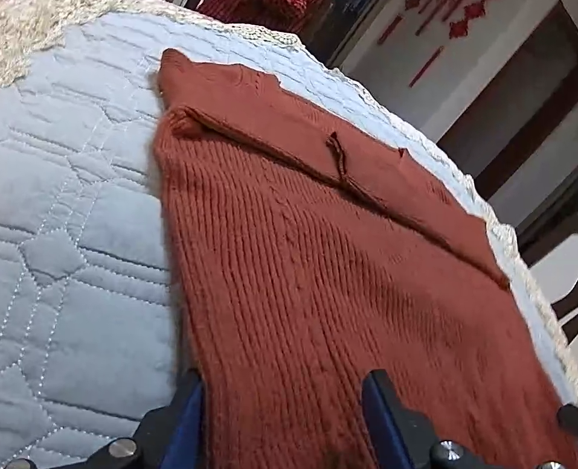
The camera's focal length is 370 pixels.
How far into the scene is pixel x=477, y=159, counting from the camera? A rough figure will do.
290 cm.
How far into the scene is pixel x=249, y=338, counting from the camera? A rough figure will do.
13 cm.
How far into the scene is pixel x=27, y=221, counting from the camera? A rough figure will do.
12 cm.
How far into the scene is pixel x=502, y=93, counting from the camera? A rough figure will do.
262 cm.
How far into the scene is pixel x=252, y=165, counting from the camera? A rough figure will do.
22 cm.
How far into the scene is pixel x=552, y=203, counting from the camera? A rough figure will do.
240 cm.
